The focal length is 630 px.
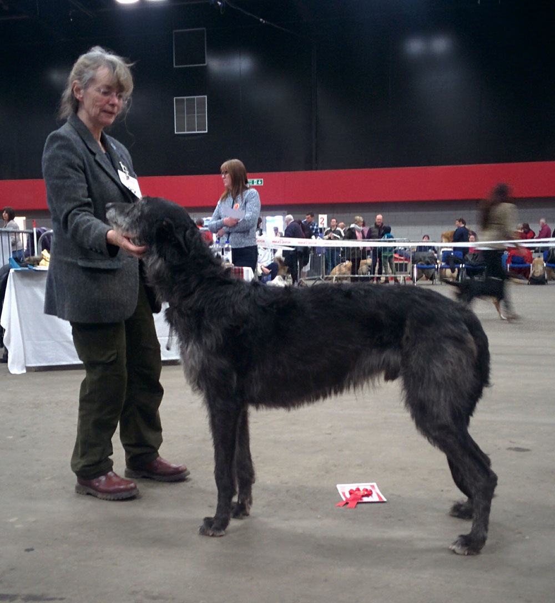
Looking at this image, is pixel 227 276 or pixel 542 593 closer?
pixel 542 593

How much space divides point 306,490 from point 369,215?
683 inches

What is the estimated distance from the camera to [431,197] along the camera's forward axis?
60.6ft

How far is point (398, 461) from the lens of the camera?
3146mm

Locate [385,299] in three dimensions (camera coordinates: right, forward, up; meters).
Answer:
(0.41, 2.37, 0.01)

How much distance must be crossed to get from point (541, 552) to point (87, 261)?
2.05 metres

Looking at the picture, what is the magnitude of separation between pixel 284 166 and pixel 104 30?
7.24 meters

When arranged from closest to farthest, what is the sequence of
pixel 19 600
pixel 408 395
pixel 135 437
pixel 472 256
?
pixel 19 600 < pixel 408 395 < pixel 135 437 < pixel 472 256

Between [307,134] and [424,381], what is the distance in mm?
17611

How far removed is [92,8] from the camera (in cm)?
1905

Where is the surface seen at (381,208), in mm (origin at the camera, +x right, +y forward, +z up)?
(3224, 19500, 2913)

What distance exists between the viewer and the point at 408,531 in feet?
7.80

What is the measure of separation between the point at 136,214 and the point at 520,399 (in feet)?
10.3

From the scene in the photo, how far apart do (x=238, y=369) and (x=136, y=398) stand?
2.67 feet

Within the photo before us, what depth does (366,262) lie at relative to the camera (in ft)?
46.8

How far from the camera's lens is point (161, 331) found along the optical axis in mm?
5711

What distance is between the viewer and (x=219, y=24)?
63.2 feet

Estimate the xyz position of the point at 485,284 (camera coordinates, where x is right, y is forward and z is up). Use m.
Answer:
(2.64, 7.96, 0.22)

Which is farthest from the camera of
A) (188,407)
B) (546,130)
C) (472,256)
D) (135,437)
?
(546,130)

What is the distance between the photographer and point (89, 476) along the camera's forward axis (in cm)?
279

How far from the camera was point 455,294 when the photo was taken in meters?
8.74

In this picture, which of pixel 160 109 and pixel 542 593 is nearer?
pixel 542 593
